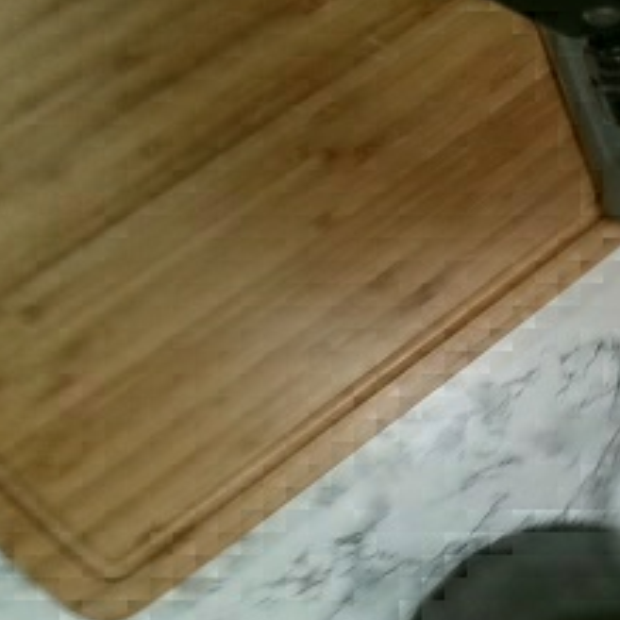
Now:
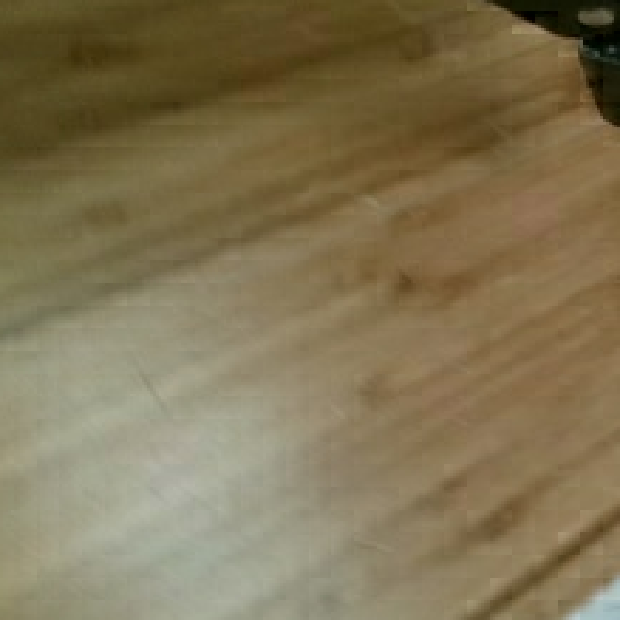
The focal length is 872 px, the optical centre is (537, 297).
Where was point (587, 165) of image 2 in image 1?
[449, 51]
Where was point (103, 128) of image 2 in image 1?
[138, 103]
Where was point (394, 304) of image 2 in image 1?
[327, 168]
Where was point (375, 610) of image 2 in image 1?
[350, 350]
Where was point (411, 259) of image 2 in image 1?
[332, 138]
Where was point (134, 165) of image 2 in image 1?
[159, 119]
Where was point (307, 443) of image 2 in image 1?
[288, 257]
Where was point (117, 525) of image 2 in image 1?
[191, 313]
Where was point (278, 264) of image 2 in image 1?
[250, 158]
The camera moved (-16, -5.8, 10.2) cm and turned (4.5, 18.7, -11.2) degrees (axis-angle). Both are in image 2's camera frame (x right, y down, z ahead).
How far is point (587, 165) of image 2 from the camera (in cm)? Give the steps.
Match in image 1: (449, 51)
Lens distortion: small
Without the rotation = (449, 51) rotated by (-4.5, -18.7, 11.2) degrees = (196, 65)
Shift in x = 196 - 587 = -391 px
Pixels from centre = 196 - 537 = -341 px
Depth = (focal length * move right - pixels from centre * move ahead) / shift = (872 * (-16) - (-341) * 10.2) / (-391) = (-13952 - (-3478.2)) / (-391) = -10473.8 / (-391) = 26.8 cm
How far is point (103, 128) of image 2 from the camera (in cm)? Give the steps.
Match in image 1: (138, 103)
Lens distortion: small
Without the rotation = (138, 103) rotated by (-4.5, -18.7, 11.2) degrees = (-213, 17)
Shift in x = -213 - 103 = -316 px
Pixels from centre = -213 - 537 = -750 px
Depth = (focal length * move right - pixels from centre * move ahead) / shift = (872 * (-16) - (-750) * 10.2) / (-316) = (-13952 - (-7650)) / (-316) = -6302 / (-316) = 19.9 cm
